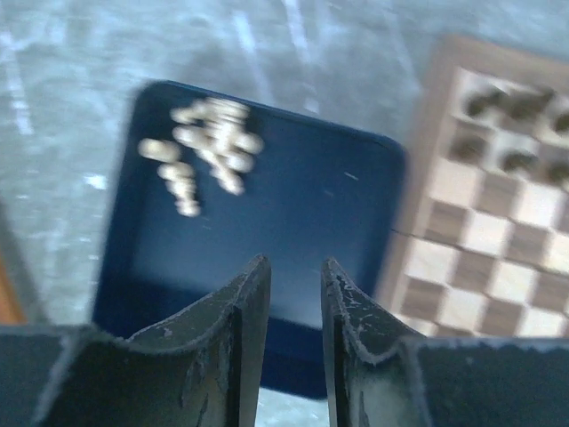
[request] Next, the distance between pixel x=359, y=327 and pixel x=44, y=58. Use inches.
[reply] approx 13.4 in
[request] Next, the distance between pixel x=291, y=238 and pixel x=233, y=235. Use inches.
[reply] approx 1.8 in
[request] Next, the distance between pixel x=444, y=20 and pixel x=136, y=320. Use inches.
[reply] approx 12.9 in
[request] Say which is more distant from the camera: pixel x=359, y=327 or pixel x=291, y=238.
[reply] I think pixel x=291, y=238.
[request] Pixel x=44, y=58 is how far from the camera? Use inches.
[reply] 12.2 in or so.
